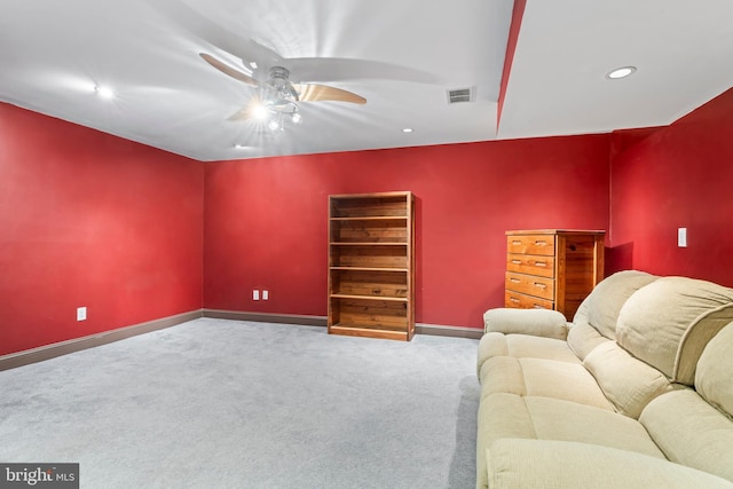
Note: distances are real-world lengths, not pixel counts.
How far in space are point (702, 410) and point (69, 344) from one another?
4486 millimetres

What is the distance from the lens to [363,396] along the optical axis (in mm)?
2402

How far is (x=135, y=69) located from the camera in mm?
2322

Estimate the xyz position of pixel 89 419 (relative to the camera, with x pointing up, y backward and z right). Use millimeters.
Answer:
(-1046, -2061, -1651)

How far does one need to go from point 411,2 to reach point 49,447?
2.89 metres

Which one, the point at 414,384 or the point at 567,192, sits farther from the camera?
the point at 567,192

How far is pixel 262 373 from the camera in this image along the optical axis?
2812mm

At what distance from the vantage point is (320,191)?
4.45 m

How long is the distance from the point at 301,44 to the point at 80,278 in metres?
3.24

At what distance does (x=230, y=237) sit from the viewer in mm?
4824

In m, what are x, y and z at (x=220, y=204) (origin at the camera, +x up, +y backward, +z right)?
(0.56, -4.86, -2.06)

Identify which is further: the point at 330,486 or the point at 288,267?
the point at 288,267

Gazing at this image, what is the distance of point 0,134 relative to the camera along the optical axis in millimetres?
2865

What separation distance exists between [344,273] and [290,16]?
2.99m

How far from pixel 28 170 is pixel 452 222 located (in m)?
4.10

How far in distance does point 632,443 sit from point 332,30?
7.26 feet

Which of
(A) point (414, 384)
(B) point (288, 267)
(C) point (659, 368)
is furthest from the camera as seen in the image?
(B) point (288, 267)

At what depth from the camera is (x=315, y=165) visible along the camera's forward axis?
4469 millimetres

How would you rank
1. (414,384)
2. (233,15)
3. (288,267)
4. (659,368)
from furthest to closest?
(288,267) → (414,384) → (233,15) → (659,368)

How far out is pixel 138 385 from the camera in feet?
8.40

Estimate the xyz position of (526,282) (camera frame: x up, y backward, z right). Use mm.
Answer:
(-346, -3164, 1464)

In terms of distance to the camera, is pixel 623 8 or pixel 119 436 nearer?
pixel 623 8

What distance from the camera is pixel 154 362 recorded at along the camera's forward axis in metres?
3.05
